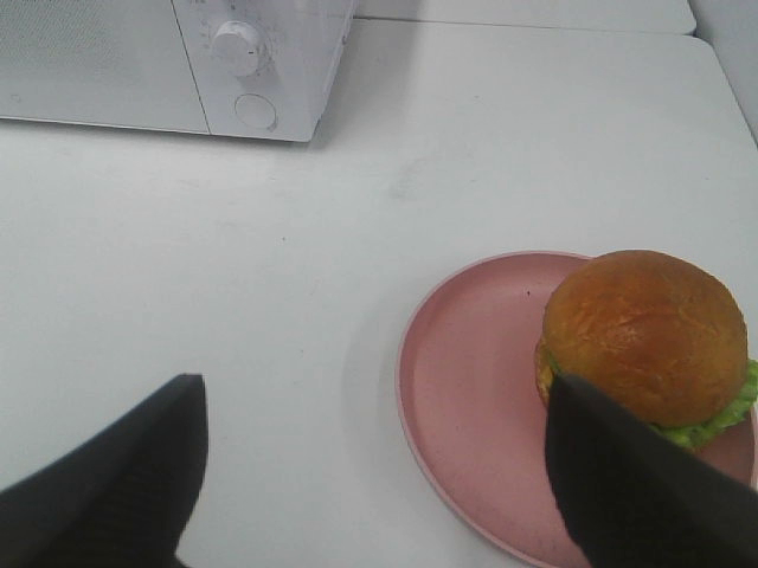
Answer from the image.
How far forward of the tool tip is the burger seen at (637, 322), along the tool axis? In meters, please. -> around 0.164 meters
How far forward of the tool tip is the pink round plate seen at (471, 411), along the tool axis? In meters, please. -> around 0.211 meters
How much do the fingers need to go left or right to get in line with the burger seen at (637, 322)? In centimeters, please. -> right by 13.3 centimeters
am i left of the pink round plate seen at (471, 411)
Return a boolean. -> true
